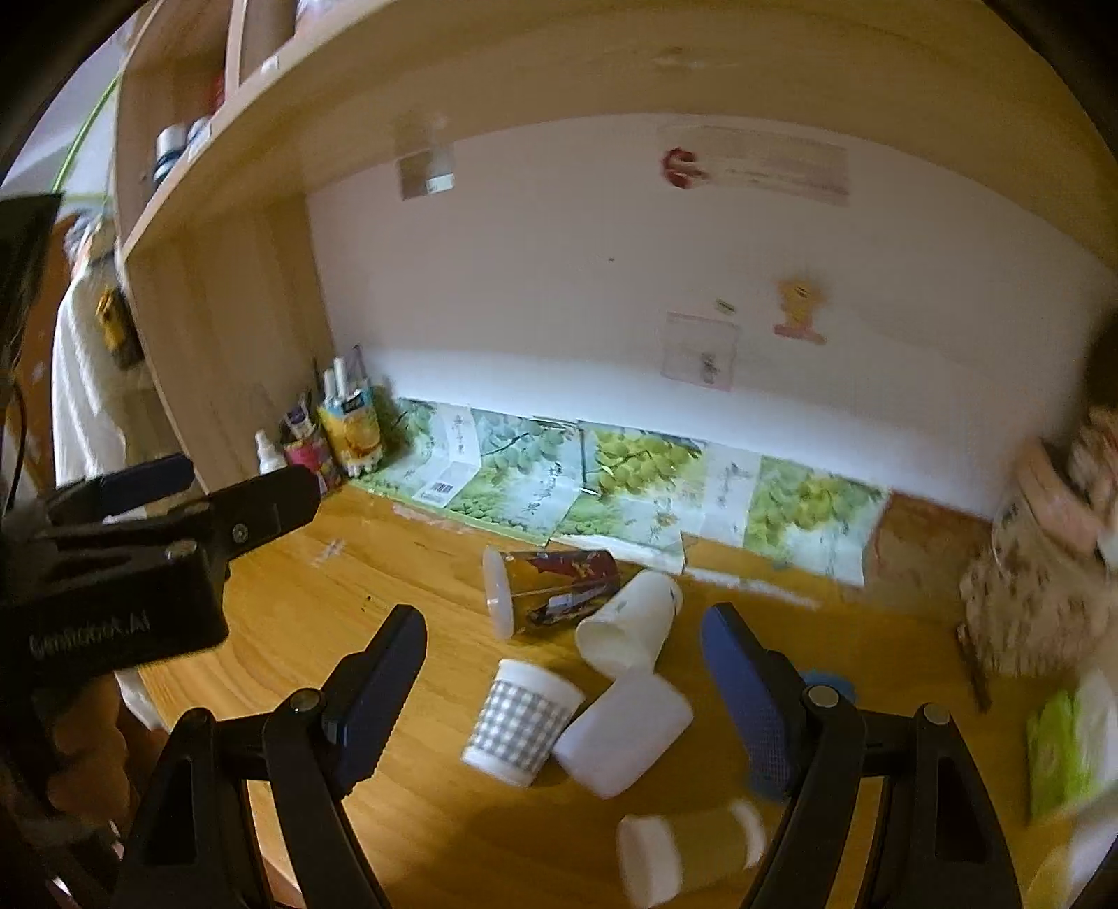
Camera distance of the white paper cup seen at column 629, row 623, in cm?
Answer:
32.3 centimeters
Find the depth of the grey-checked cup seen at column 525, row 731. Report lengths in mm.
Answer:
264 millimeters
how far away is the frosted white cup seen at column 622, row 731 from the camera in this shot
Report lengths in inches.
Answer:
10.4 inches
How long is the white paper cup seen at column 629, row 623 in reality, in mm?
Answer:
101 millimeters
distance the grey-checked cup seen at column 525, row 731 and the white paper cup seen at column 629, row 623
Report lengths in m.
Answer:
0.116 meters
